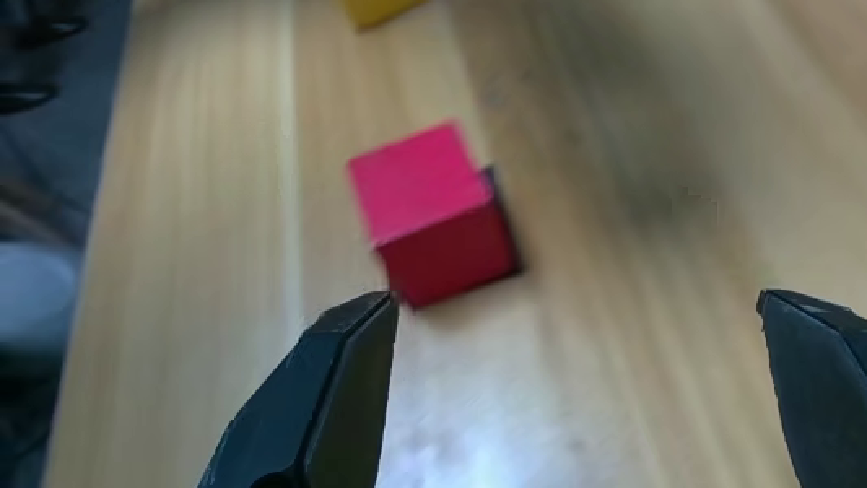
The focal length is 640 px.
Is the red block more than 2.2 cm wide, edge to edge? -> yes
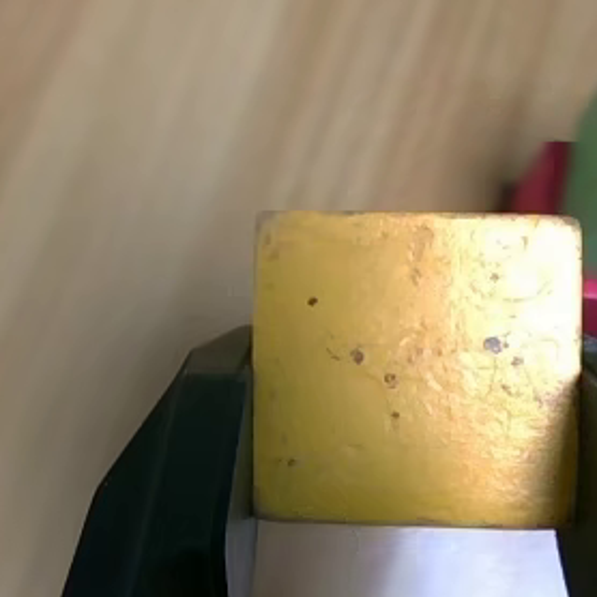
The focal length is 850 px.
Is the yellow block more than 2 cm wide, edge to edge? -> yes
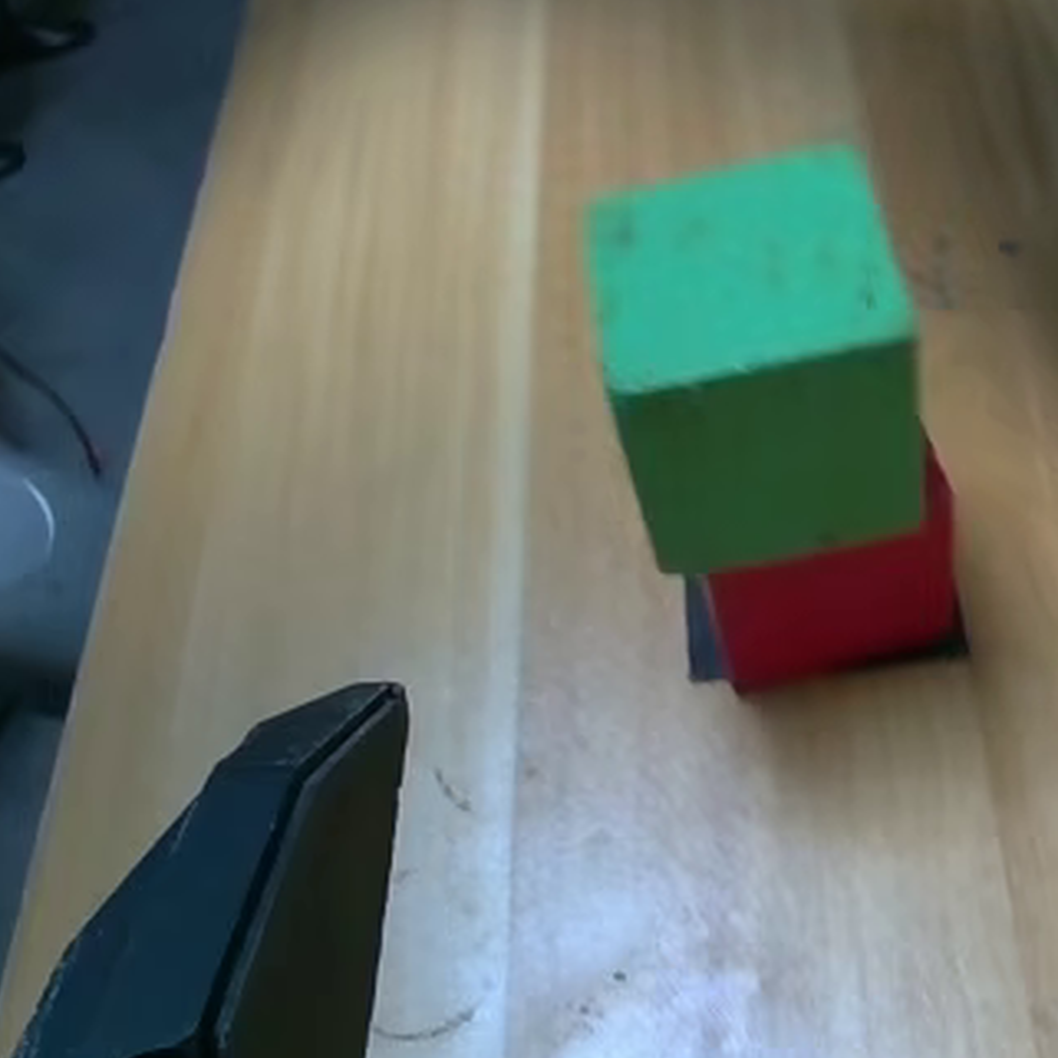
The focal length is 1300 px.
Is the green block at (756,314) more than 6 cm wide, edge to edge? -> no
